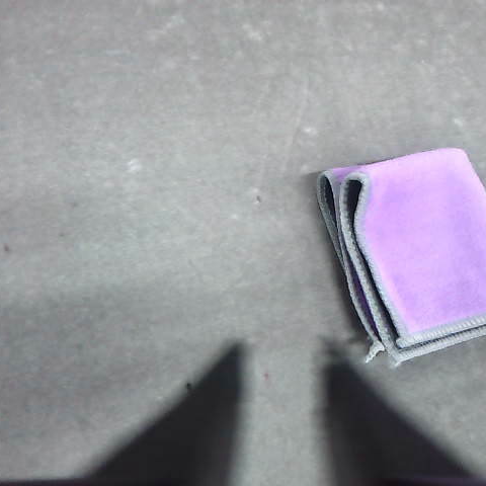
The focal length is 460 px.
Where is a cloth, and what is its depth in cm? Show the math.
Location: (430, 248)
Endpoints: (395, 158), (451, 345)
Size in pixels = √((451 - 395)² + (345 - 158)²) = 195 px
Physical size ≈ 12.6 cm
Depth = focal length · physical size / size in pixels = 460 · 12.6 / 195 = 29.7 cm
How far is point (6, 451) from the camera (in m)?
0.222
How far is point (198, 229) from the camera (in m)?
0.286
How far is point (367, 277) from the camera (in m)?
0.282
